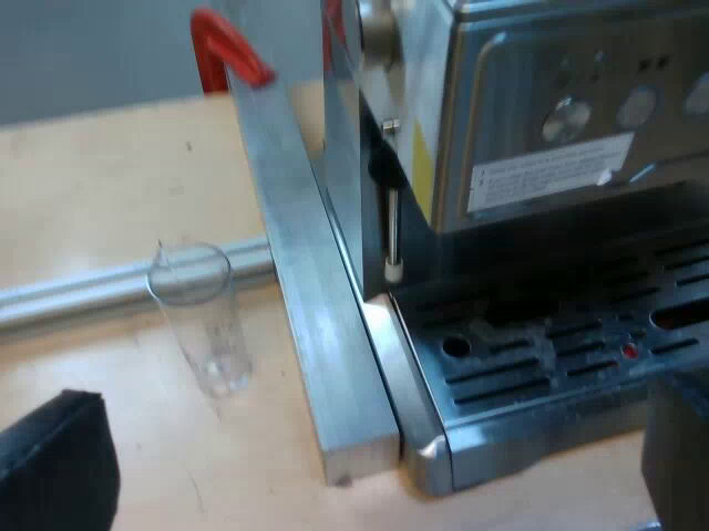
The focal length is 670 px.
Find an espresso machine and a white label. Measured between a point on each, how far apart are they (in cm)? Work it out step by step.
Espresso machine: at (513, 176), depth: about 27.1 cm
White label: at (550, 172), depth: about 27.5 cm
Offset in the image plane: about 1.6 cm
Depth offset = 27.5 - 27.1 = 0.4 cm
Distance = sqrt(offset in the image plane^2 + depth offset^2) = sqrt(1.6^2 + 0.4^2) = 1.6 cm
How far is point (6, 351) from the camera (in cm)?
53.3
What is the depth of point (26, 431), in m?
0.10
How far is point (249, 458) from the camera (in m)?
0.47
